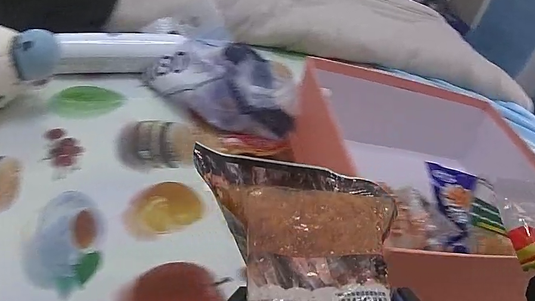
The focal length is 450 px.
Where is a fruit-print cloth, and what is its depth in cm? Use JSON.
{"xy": [28, 201], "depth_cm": 37.6}
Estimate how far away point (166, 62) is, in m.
0.57
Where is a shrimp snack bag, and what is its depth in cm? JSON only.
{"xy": [312, 273], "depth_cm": 13.9}
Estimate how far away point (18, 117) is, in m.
0.45
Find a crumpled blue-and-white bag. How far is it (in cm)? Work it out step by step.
Pixel: (225, 88)
Opposite edges: (206, 125), (246, 45)
Span in the image = √((246 - 206)² + (125 - 45)²) = 89 px
Actual span ≈ 11.3 cm
Depth = focal length · actual span / span in the image = 450 · 11.3 / 89 = 57.1 cm
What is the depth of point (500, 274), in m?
0.37
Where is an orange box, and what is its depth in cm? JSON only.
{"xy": [446, 279], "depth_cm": 35.2}
